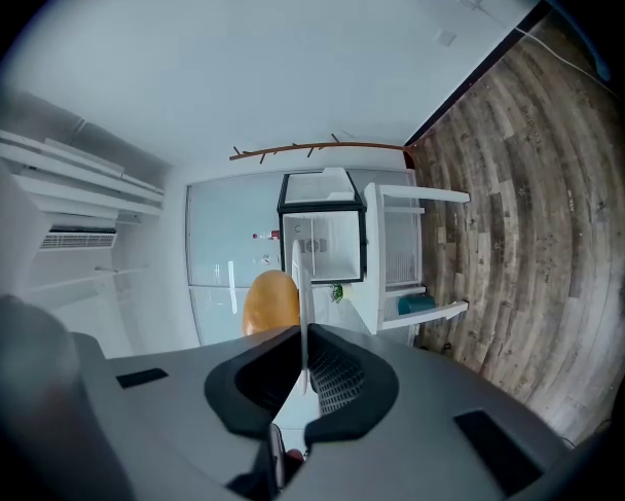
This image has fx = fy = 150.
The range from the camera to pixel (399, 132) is 1.07 m.
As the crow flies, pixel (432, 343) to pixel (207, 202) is 2.49 m.
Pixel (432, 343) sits 1.09 m from the camera.
